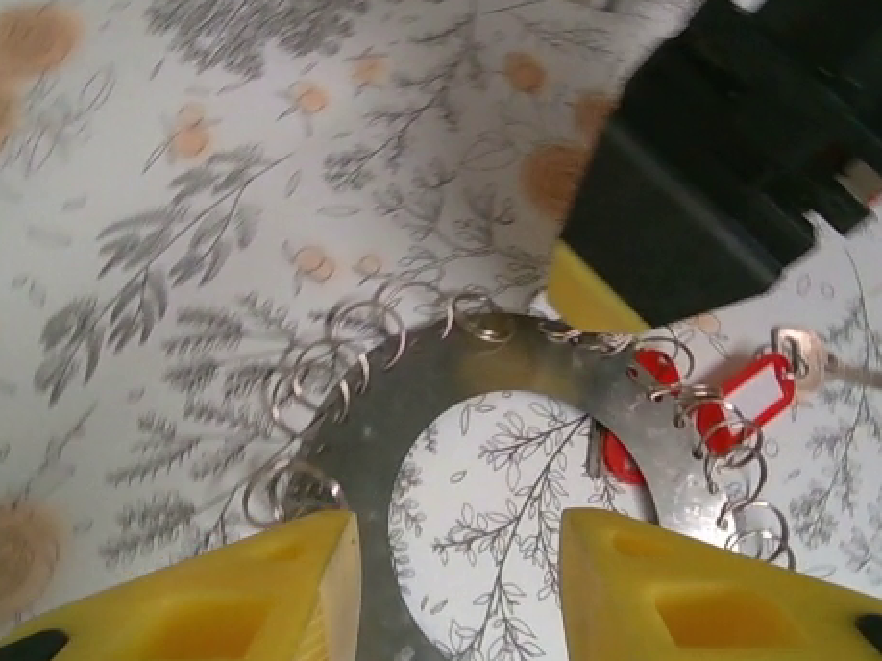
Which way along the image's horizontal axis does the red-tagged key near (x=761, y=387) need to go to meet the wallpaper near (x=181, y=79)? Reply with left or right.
left
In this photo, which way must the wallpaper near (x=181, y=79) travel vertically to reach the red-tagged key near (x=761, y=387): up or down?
down
